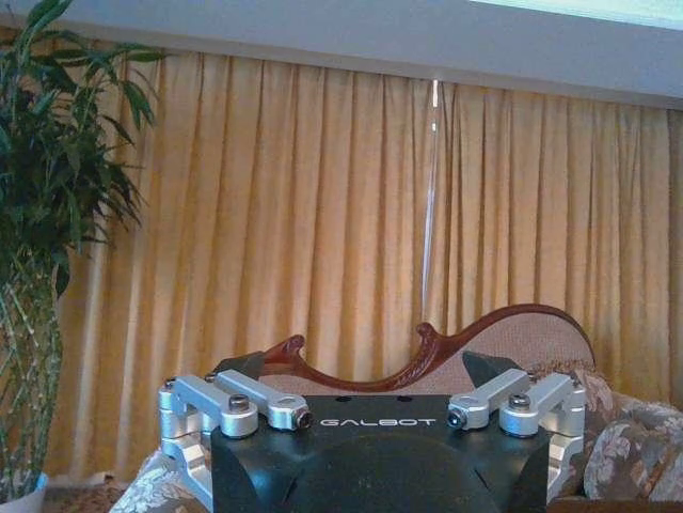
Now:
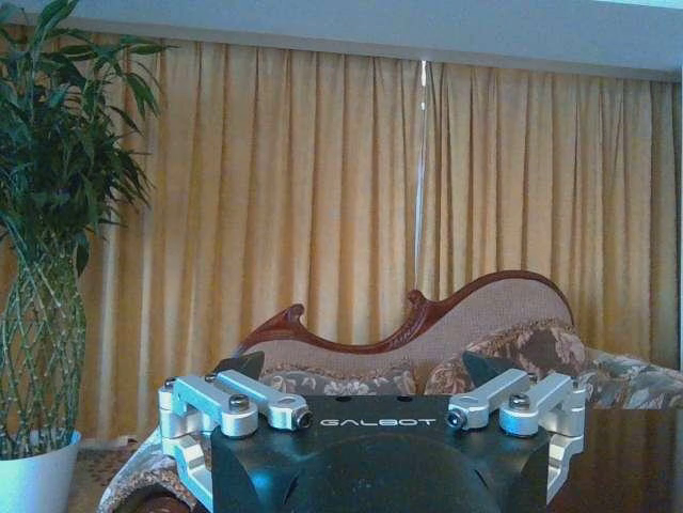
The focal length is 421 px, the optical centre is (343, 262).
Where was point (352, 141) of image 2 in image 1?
[359, 161]
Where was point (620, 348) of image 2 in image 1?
[640, 389]
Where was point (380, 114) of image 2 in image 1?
[389, 134]
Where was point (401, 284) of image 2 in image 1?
[408, 315]
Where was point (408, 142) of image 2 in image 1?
[417, 164]
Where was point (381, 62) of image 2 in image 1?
[391, 80]
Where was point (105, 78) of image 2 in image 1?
[98, 85]
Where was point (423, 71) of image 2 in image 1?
[434, 90]
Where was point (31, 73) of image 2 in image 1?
[15, 77]
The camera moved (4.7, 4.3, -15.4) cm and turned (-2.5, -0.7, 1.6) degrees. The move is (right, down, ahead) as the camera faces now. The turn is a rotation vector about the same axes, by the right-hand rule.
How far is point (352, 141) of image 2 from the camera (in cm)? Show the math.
In image 1: (359, 161)
Lens distortion: small
Without the rotation = (359, 161) rotated by (2.5, 0.7, -1.6) degrees = (361, 141)
Shift in x = 361 - 352 = 9 px, too small to triangulate
Depth ≈ 249.9 cm
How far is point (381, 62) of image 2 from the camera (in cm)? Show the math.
In image 1: (391, 80)
Lens distortion: small
Without the rotation = (391, 80) rotated by (2.5, 0.7, -1.6) degrees = (392, 56)
Shift in x = 392 - 381 = 11 px
Pixels from centre = 392 - 343 = 49 px
Depth = (focal length · move right - pixels from centre · move ahead) / shift = (421 · 4.7 - 49 · (-15.4)) / 11 = (1978.7 - (-754.6)) / 11 = 2733.3 / 11 = 248.5 cm
